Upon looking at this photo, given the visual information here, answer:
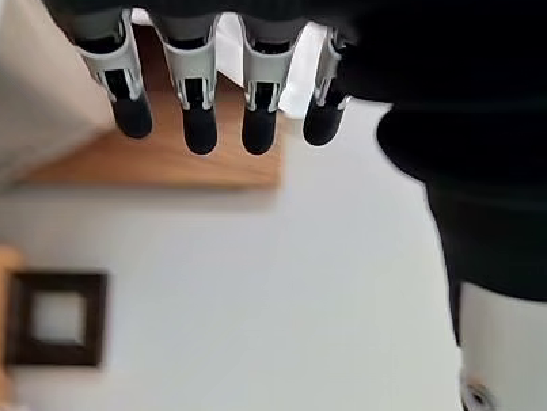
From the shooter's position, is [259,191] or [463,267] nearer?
[463,267]

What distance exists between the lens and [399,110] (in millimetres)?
71

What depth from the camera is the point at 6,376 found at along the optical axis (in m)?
0.57

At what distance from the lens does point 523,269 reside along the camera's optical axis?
2.74 inches

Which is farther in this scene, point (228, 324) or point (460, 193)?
point (228, 324)

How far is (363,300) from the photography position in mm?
658

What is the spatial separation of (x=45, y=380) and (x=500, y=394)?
691mm

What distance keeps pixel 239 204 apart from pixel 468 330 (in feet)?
1.96

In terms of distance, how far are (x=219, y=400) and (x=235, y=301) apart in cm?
14.9

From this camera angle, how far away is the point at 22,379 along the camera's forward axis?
24.09 inches

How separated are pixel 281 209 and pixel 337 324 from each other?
0.657 ft

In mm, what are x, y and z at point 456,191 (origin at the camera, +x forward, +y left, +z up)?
(67, -28, 2)

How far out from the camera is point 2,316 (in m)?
0.56

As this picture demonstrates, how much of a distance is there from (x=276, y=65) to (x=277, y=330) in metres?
0.54

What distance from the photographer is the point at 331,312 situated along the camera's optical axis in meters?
0.65

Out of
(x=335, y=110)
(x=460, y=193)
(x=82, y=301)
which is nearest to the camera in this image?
(x=460, y=193)

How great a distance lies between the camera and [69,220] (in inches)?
26.02

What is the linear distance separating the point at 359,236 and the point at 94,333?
0.43 metres

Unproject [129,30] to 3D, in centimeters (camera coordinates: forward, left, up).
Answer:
(13.8, 4.6, 5.6)

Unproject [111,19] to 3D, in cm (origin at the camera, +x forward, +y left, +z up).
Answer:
(12.5, 4.7, 5.3)

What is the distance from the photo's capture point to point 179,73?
170 mm

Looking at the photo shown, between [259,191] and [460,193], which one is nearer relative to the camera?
[460,193]

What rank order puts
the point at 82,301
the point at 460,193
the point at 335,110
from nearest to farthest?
the point at 460,193, the point at 335,110, the point at 82,301
